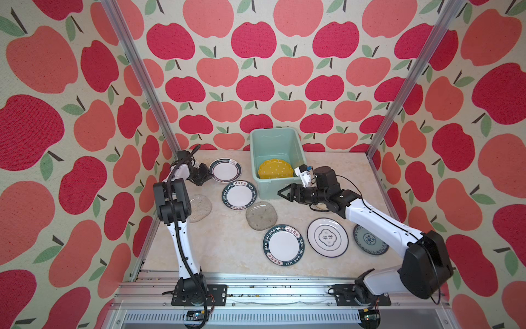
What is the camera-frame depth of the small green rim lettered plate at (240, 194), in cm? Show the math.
True size ≈ 18.1 cm
Opposite edges: (222, 194), (257, 194)
Size in pixels = 257 - 222 = 35 px
Focal length ≈ 200 px
Depth = focal length * true size / size in pixels = 200 * 18.1 / 35 = 103.4 cm
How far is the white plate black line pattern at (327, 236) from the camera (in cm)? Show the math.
True size ≈ 17.8 cm
Opposite edges: (308, 227), (346, 246)
Size in pixels = sqrt((346 - 308)^2 + (246 - 227)^2) = 42 px
Depth = focal length * true size / size in pixels = 200 * 17.8 / 42 = 84.8 cm
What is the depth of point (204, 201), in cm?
101.5
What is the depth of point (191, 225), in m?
0.936
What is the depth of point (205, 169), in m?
0.990
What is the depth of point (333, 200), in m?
0.618
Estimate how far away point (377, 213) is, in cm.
53.0
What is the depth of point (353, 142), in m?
1.222
